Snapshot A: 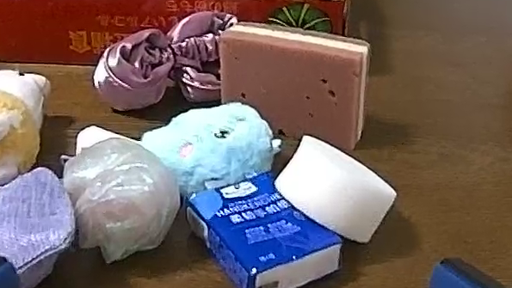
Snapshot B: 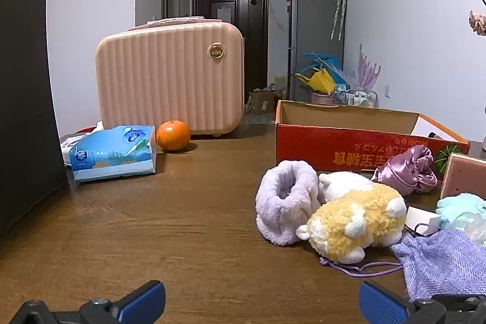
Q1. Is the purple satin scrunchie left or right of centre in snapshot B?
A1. Right.

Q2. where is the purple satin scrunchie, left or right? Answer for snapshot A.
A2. Left.

